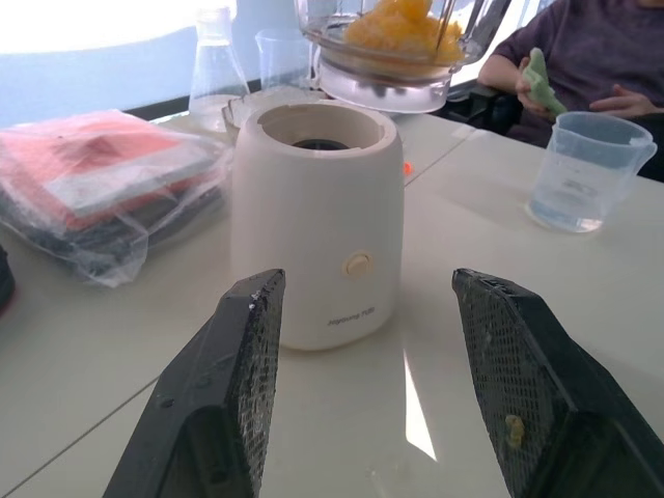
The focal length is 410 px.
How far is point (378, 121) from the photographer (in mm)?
280

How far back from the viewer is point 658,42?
33.85 inches

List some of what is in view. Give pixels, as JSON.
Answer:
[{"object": "clear measuring cup", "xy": [586, 171]}]

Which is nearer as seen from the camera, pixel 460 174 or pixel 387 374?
pixel 387 374

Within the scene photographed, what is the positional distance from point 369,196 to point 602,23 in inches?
39.99

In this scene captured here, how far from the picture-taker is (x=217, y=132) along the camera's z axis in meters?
0.58

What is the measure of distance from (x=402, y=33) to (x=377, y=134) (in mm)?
69

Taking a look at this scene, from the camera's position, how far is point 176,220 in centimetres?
37.9

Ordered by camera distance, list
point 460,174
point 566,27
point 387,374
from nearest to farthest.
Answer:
point 387,374, point 460,174, point 566,27

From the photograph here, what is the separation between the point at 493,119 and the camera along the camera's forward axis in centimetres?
102.0

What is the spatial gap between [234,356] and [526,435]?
0.05 m

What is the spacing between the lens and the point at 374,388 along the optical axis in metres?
0.28

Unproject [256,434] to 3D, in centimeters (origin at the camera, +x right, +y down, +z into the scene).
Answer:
(-1.2, 3.1, 6.9)

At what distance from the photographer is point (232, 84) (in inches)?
23.37

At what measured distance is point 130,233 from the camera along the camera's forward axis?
34.7 centimetres

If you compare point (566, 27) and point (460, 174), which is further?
point (566, 27)

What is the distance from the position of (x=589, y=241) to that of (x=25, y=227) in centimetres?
56.3

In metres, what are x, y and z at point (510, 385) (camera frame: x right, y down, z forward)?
(0.032, 0.024, 0.072)
